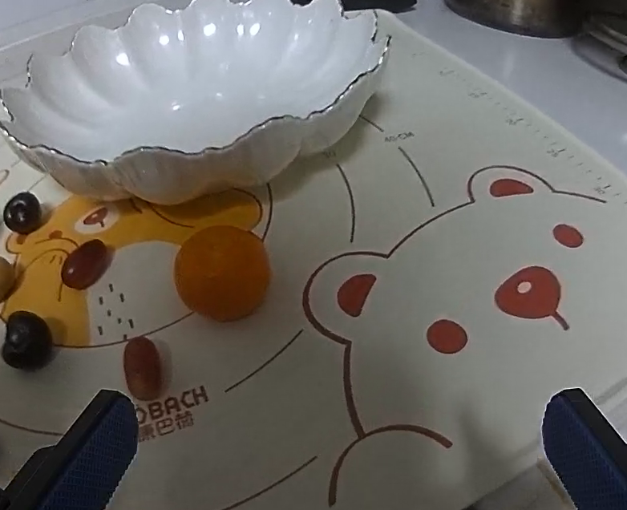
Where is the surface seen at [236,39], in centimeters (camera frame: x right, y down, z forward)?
(-7.2, -19.7, 42.0)

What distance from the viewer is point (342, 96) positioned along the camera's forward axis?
10.06 inches

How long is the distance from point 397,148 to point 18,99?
0.28 meters

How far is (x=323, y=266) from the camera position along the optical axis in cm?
26.3

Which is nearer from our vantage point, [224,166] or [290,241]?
[224,166]

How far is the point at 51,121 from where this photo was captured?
33.4 cm

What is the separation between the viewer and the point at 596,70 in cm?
46.2

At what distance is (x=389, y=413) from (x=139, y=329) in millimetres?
128

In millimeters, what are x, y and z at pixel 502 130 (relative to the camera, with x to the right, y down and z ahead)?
(147, -98, 359)

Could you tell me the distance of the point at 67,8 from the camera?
489mm

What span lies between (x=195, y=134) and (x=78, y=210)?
104mm

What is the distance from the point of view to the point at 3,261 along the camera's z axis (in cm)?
24.8

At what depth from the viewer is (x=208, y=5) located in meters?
0.42

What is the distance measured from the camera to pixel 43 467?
0.248 ft

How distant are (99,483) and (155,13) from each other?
1.432 feet

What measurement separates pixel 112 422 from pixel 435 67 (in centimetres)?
44.0

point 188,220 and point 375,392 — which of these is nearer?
point 375,392

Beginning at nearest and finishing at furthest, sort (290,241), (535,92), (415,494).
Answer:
(415,494), (290,241), (535,92)

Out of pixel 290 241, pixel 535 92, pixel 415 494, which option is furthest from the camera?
pixel 535 92

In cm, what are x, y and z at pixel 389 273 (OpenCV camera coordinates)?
(4.0, 1.0, 25.8)

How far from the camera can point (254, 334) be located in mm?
233

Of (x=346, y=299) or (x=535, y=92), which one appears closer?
(x=346, y=299)

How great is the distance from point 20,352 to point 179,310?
85 mm
